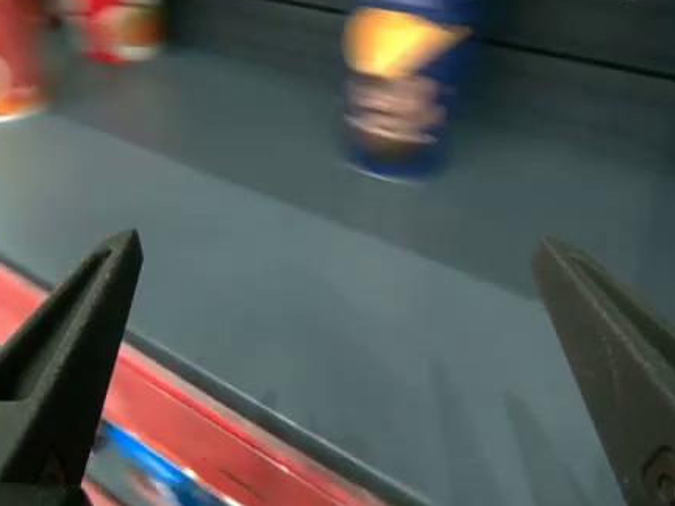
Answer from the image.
Tell me whether pixel (x=347, y=25) is closer to the camera than pixel (x=567, y=185).

no

How far off is pixel (x=567, y=185) from pixel (x=469, y=375)? No need to be exact. Reply in plain English.

That's roughly 7 inches.

In terms of distance from the camera, by what margin does pixel (x=171, y=160) exceed pixel (x=71, y=464)? No need to be exact. Reply in plain English.

It's 11 inches deeper.

